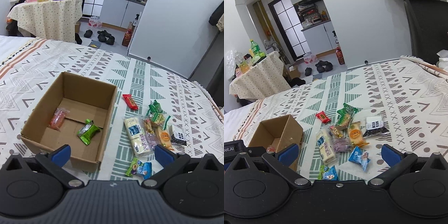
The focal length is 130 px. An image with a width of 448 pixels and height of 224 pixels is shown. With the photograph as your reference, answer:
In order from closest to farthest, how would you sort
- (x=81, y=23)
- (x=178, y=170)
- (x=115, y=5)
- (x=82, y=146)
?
(x=178, y=170)
(x=82, y=146)
(x=115, y=5)
(x=81, y=23)

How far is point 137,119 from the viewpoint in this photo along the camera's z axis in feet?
1.16

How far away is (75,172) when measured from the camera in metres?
0.25

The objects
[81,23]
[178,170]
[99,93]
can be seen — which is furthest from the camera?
[81,23]

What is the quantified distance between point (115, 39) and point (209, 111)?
186.1 cm

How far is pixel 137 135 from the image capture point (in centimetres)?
32.1

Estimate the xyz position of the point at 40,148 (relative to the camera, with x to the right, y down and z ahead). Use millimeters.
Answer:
(-123, 63, 189)

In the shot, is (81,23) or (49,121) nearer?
(49,121)

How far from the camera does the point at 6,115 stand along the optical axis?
0.930ft

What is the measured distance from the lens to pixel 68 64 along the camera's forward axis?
504 millimetres

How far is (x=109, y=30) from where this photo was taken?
7.006 feet

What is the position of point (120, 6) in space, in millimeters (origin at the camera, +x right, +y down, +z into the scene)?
(160, -2043, 1853)

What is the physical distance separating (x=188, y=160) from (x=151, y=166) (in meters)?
0.25

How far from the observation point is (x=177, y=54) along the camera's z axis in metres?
1.34

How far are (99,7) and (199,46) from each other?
238.1 cm

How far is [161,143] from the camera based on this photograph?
1.083ft

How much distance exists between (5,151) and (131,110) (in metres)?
0.39

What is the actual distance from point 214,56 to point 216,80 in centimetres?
85.0

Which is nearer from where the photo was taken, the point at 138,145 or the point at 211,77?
the point at 138,145

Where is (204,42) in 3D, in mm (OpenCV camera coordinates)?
(1117, -855, 1076)

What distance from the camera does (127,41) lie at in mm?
1677

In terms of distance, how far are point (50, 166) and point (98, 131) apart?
0.811ft

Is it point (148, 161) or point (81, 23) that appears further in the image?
point (81, 23)
